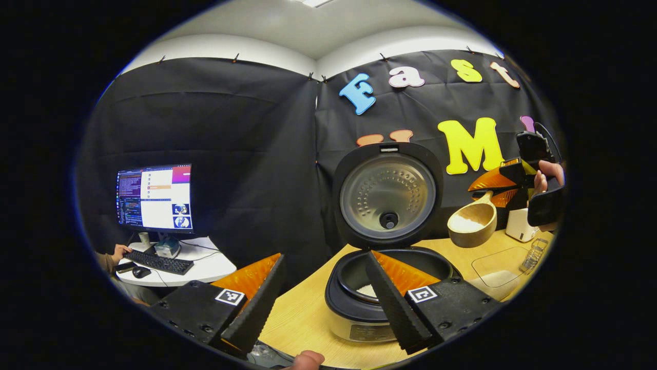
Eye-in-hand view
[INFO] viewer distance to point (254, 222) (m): 0.779
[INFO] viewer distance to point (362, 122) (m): 0.901
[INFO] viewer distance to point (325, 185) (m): 1.006
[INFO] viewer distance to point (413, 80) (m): 0.641
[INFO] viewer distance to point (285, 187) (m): 0.898
